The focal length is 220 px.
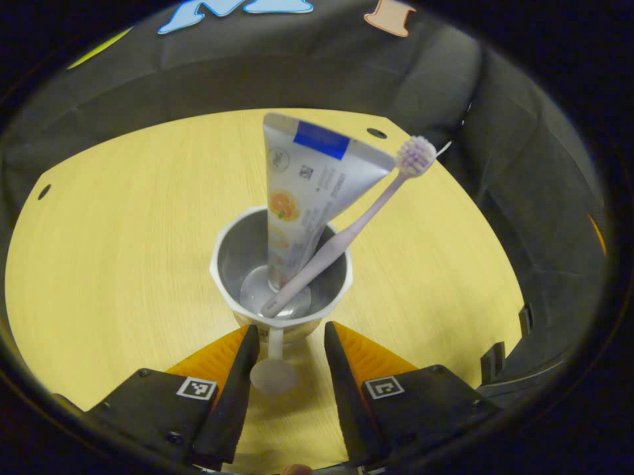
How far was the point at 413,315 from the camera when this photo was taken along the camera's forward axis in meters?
0.231

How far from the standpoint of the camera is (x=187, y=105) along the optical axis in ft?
1.166

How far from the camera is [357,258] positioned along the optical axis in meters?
0.255

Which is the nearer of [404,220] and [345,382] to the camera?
[345,382]

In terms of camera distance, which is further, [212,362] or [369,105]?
[369,105]

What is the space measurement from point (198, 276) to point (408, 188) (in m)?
0.368

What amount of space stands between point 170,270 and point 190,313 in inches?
2.55

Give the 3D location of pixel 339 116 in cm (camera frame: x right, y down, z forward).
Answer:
(7.1, -36.7, 47.8)

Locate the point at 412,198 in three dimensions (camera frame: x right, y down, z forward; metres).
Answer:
(0.170, -0.078, 0.343)

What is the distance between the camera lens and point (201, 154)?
293 millimetres

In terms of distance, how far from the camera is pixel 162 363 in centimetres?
13.8

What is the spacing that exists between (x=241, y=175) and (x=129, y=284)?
231mm

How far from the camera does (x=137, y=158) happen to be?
26.6cm

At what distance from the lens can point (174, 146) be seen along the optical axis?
0.295 m

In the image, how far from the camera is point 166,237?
0.704 ft

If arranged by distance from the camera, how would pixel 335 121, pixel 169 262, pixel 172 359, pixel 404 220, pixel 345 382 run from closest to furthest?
pixel 345 382
pixel 172 359
pixel 169 262
pixel 404 220
pixel 335 121

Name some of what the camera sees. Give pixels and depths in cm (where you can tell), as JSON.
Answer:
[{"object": "cup", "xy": [250, 289]}, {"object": "desktop", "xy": [121, 264], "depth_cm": 18.0}, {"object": "toothbrush", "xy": [355, 227]}, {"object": "toothpaste", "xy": [309, 191]}]

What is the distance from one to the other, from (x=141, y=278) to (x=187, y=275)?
6.7 centimetres
